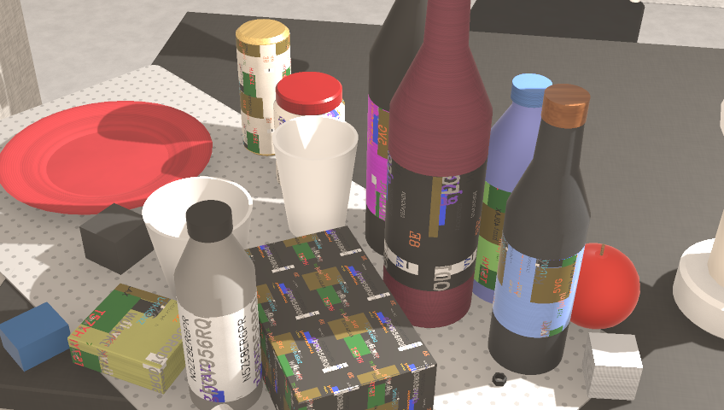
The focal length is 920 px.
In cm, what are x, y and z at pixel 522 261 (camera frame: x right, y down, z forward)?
(11.4, 4.1, 65.8)

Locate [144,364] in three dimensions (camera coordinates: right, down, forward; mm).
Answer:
(-161, 118, 682)

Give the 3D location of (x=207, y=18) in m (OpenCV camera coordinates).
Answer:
(-0.208, -0.252, 1.243)

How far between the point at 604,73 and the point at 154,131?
0.546m

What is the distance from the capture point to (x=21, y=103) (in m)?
1.328

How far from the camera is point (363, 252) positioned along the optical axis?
2.408ft

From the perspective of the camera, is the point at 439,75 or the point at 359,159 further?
the point at 359,159

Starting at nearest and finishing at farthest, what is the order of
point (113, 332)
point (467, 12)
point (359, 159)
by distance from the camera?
1. point (467, 12)
2. point (113, 332)
3. point (359, 159)

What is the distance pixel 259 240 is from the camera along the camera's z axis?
0.848m

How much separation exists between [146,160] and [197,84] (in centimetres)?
17.6

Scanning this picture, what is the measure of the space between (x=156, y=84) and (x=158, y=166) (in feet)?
0.604

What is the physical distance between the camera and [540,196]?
0.631 meters

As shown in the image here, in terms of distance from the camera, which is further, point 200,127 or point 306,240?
point 200,127

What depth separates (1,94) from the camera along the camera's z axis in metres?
1.266

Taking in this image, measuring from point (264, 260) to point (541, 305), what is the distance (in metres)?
0.216

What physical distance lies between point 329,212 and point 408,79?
8.03 inches

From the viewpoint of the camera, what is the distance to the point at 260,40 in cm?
88.5

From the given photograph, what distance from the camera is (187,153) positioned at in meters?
0.946

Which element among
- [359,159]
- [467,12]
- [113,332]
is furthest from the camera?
[359,159]

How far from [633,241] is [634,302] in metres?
0.139

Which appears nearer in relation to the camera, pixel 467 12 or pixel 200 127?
pixel 467 12

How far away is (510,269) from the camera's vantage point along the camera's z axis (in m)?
0.671

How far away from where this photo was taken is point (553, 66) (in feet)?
3.757
